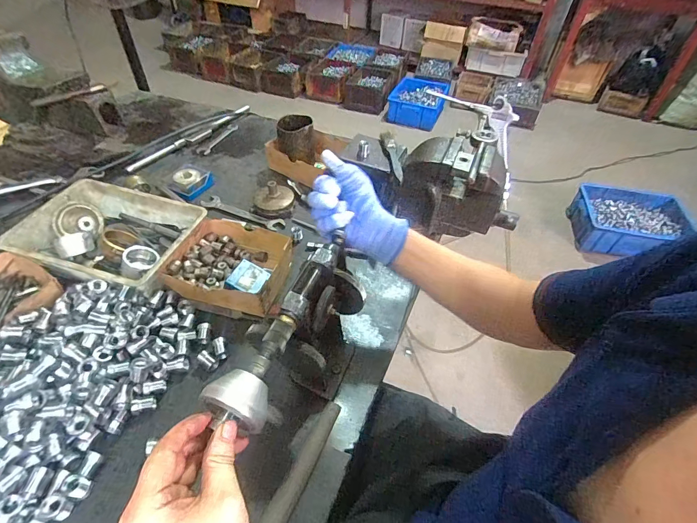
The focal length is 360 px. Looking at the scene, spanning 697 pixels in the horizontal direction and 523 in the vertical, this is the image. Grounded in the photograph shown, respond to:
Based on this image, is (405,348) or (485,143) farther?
(405,348)

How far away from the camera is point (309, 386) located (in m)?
0.457

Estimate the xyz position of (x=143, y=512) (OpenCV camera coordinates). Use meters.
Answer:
(-0.117, 0.143, 0.209)

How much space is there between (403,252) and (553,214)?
158.5 centimetres

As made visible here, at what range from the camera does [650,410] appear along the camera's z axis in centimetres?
18.9

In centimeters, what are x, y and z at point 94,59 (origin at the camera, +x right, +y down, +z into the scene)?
(-89.6, -71.3, 128.7)

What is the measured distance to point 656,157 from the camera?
2.218m

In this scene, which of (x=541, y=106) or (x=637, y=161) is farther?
(x=541, y=106)

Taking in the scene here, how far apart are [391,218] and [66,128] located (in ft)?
2.551

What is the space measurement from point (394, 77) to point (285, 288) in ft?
7.932

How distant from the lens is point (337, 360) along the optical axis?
1.567 ft

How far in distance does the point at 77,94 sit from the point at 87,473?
0.707m

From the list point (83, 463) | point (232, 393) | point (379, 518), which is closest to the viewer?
point (232, 393)

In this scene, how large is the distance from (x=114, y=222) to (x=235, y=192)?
0.721 feet

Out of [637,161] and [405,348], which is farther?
[637,161]

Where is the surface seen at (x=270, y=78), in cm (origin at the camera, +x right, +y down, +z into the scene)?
(-53.2, -125.2, 249.5)

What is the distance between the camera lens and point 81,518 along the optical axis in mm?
364

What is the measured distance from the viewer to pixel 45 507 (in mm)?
349

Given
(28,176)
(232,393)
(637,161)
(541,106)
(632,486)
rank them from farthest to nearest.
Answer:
(541,106) > (637,161) > (28,176) > (232,393) > (632,486)

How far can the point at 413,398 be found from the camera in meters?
0.590

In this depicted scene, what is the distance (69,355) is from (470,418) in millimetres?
998

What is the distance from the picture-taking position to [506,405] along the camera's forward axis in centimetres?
106.7

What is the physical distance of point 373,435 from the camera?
0.512m
